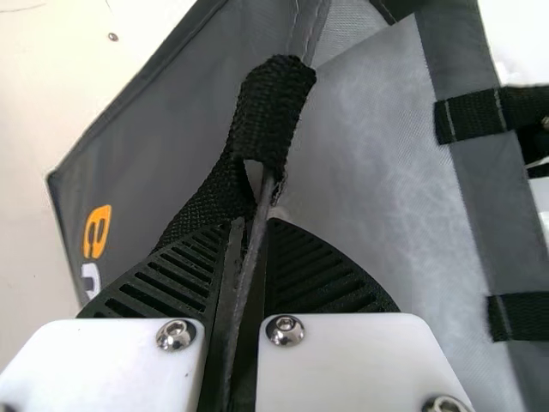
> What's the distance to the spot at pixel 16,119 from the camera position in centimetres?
About 43.5 cm.
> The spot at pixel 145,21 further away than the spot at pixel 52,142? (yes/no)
Yes.
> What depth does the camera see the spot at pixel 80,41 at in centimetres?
About 51.6 cm.
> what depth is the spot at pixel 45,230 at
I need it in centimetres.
About 41.2 cm.
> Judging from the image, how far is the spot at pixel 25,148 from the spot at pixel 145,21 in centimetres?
About 30.7 cm.
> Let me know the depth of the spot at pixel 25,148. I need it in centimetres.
About 42.9 cm.
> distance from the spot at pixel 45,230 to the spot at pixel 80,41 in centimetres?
About 30.3 cm.
